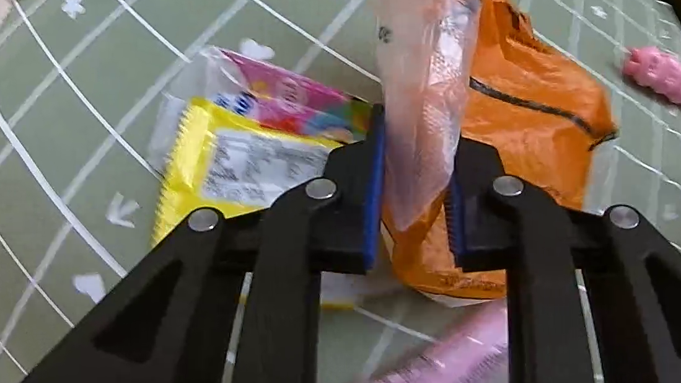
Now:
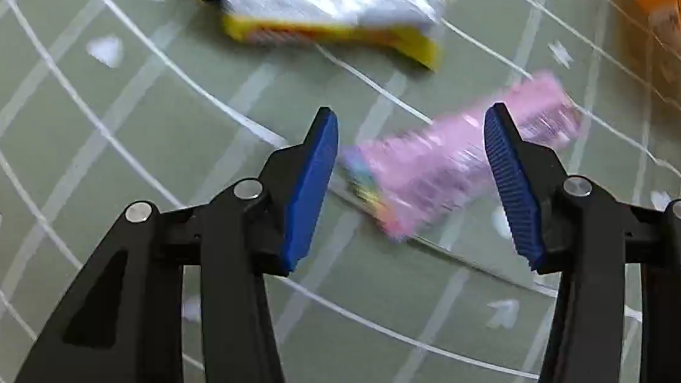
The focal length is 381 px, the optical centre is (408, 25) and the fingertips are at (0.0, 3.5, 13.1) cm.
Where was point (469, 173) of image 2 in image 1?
out of view
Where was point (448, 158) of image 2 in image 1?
out of view
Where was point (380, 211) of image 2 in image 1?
out of view
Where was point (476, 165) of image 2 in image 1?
[476, 379]
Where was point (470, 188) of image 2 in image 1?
out of view
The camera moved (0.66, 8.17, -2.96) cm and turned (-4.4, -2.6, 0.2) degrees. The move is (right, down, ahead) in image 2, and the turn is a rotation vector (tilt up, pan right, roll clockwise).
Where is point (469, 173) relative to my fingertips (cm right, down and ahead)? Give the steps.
In image 1: out of view, so can't triangulate
Depth ≈ 13.7 cm
Right of the camera ≈ 2.3 cm
Down from the camera ≈ 5.7 cm
Offset = (right, down, depth) − fingertips = (2.3, 5.7, 13.7) − (0.0, 3.5, 13.1) = (2.3, 2.2, 0.6) cm
If I closed now, would that point be between the fingertips? no
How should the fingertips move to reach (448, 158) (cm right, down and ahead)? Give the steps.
In image 1: out of view, so can't triangulate
Depth ≈ 13.7 cm
Right of the camera ≈ 1.5 cm
Down from the camera ≈ 5.0 cm
Offset = (right, down, depth) − fingertips = (1.5, 5.0, 13.7) − (0.0, 3.5, 13.1) = (1.5, 1.5, 0.6) cm
If I closed now, would that point be between the fingertips? maybe
